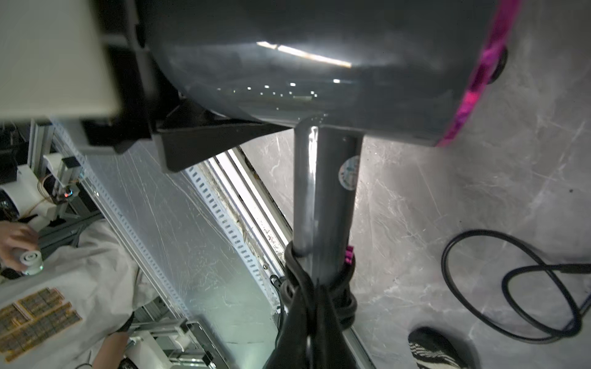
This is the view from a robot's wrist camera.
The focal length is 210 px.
Any idea how far the point at (515, 279) is from the point at (502, 229), in centimeters? Tell me briefly. Answer: Roughly 5.9 cm in a straight line.
What is the range offset of the point at (468, 172) behind the point at (531, 54), in centimeters? Tell me briefly. Answer: Close to 4.4 cm.
Give me the depth of the point at (502, 229). Use centimeters. Tell me briefly. Answer: 21.4 cm.
